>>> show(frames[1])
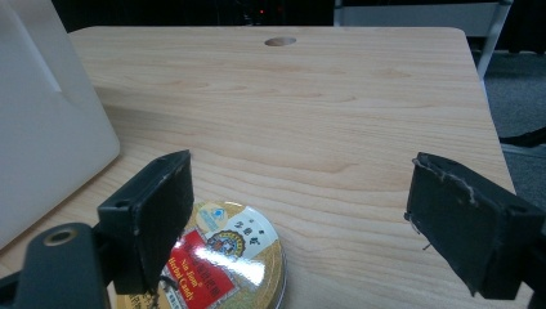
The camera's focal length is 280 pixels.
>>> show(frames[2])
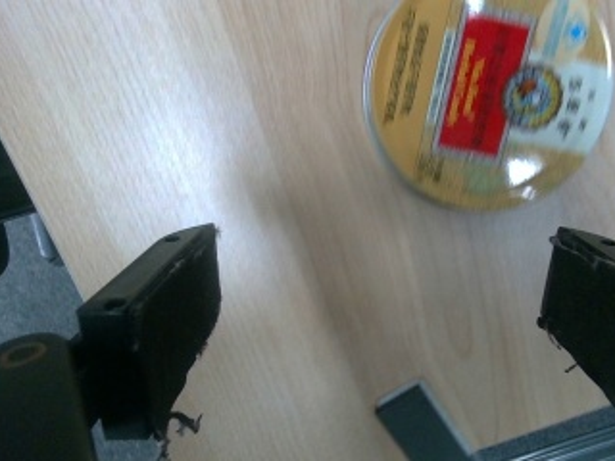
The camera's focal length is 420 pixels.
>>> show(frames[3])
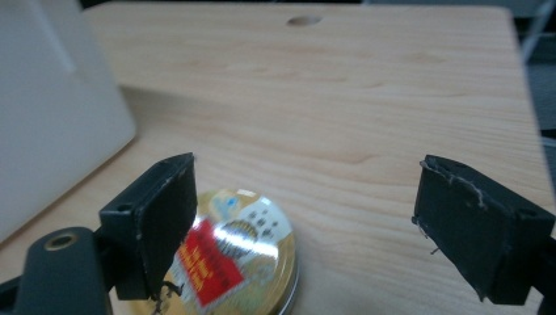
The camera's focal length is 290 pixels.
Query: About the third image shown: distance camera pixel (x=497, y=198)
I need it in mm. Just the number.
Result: 65
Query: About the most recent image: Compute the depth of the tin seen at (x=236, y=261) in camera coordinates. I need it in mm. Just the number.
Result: 114
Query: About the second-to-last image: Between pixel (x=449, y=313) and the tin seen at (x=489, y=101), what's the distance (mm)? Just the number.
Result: 78
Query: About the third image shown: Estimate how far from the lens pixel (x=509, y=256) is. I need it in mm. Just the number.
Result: 62
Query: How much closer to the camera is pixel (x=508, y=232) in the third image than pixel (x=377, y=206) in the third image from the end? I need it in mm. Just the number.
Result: 102
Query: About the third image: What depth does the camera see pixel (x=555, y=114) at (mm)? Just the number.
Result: 1040
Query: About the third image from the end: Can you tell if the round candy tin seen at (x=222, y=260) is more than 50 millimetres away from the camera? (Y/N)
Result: Y
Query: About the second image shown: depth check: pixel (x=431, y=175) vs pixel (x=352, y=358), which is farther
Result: pixel (x=352, y=358)
